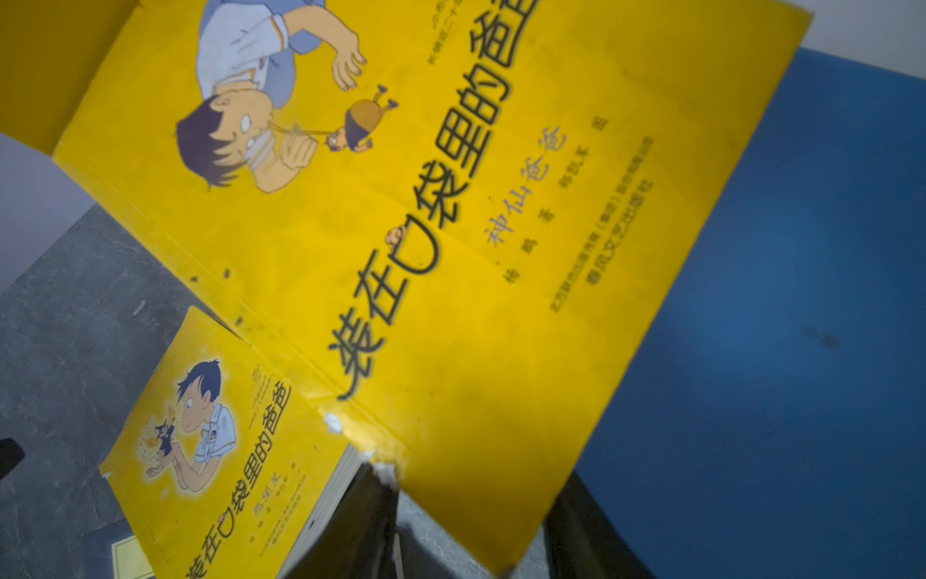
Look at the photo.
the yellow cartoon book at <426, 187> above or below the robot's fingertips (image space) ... above
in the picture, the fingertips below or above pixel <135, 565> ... above
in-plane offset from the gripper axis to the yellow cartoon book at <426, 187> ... left 0.010 meters; up 0.069 meters
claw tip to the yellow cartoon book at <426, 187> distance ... 0.074 meters
